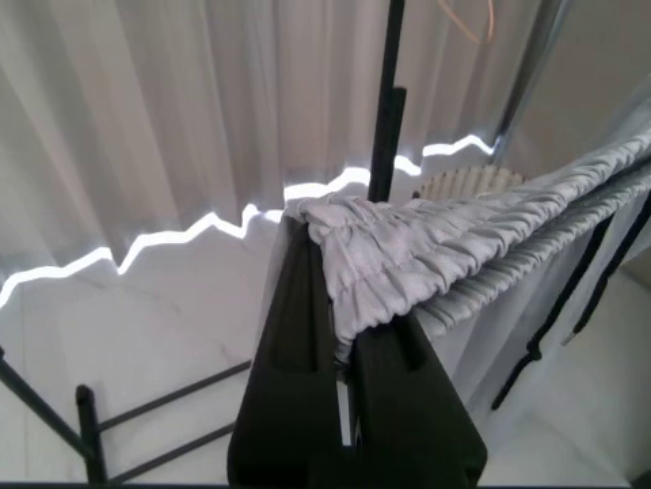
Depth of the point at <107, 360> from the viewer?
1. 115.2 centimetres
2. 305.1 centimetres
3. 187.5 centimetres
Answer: 1
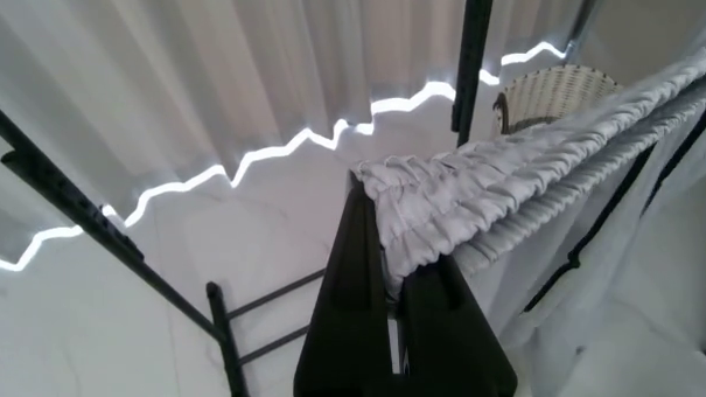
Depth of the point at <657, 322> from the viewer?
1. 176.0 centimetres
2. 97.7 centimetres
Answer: 2
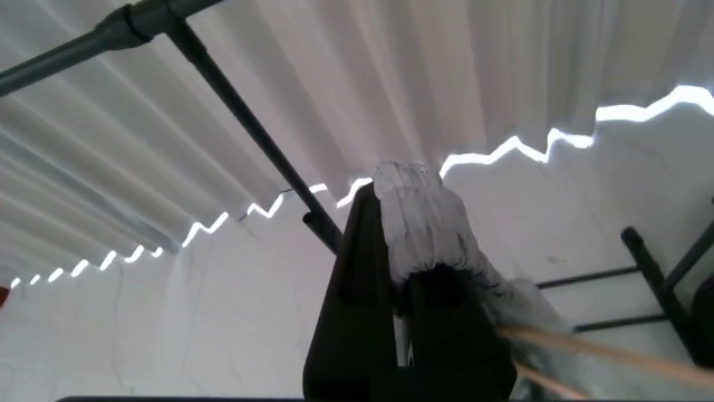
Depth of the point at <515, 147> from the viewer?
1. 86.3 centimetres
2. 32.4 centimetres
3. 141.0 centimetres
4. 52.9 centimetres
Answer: 3
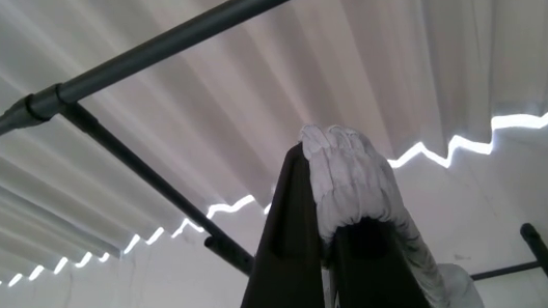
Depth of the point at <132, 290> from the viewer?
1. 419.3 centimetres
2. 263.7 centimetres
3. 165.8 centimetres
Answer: 3
